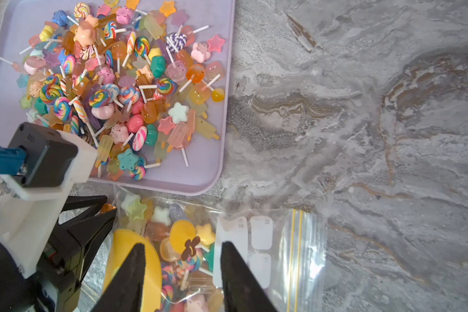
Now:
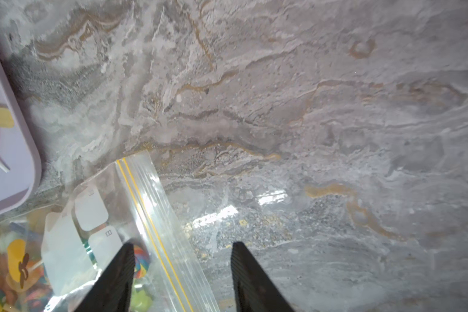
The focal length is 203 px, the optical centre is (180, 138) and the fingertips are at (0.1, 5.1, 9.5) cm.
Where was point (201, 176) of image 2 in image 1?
[345, 258]
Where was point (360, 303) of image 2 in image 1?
out of view
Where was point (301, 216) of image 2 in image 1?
out of view
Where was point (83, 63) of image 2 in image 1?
[283, 127]
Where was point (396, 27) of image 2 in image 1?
out of view
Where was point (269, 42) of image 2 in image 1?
[449, 191]
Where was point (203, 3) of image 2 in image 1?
[401, 137]
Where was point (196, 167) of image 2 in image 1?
[343, 248]
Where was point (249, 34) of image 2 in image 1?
[433, 177]
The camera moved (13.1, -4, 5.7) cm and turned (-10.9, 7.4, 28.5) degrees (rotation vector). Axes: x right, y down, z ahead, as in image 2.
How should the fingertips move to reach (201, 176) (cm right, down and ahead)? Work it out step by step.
Match in image 1: (345, 258)
Lens distortion: small
Without the rotation = (345, 258) rotated by (10.9, -7.4, -28.5) degrees = (322, 132)
Disparity in x = 322 - 201 = 121 px
Pixels from centre = 322 - 180 = 142 px
Depth = (focal length * move right - pixels from centre * move ahead) / disparity = (203 * 13.1 - 142 * 5.7) / 121 = (2659.3 - 809.4) / 121 = 1849.9 / 121 = 15.3 cm
Right of the camera ≈ 1.6 cm
Down from the camera ≈ 2.7 cm
Offset = (right, down, depth) - fingertips = (1.6, 2.7, 15.3) - (0.1, 5.1, 9.5) = (1.5, -2.4, 5.8) cm
Between the fingers? no
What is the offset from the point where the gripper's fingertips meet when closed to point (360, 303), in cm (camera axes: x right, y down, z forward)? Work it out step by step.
Match in image 1: out of view, so can't triangulate
Depth ≈ 15.3 cm
Right of the camera ≈ 13.6 cm
Down from the camera ≈ 11.6 cm
Offset = (right, down, depth) - fingertips = (13.6, 11.6, 15.3) - (0.1, 5.1, 9.5) = (13.5, 6.5, 5.8) cm
Between the fingers? no
